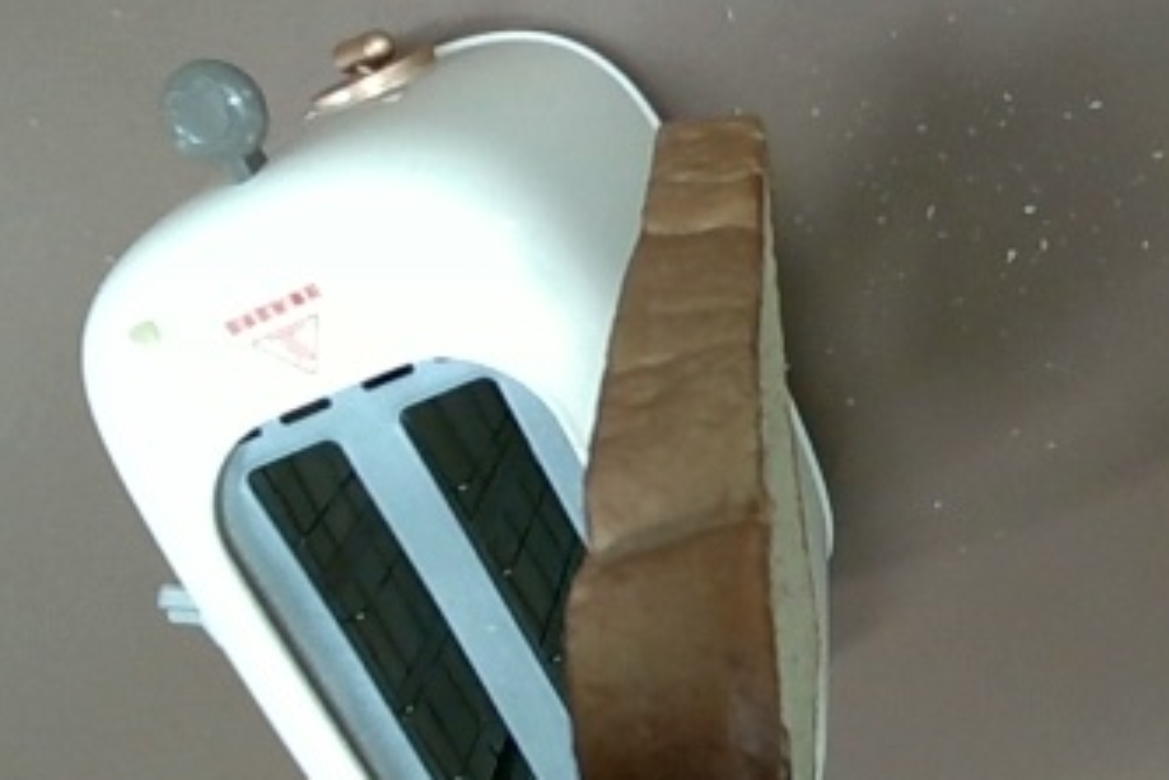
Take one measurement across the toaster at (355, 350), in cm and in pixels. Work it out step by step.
Physical size ≈ 20.6 cm
Opposite edges: (308, 776), (391, 39)
Size in the image = √((391 - 308)² + (776 - 39)²) = 742 px
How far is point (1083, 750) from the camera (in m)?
0.534
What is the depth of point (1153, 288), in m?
0.472
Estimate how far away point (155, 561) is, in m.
0.510
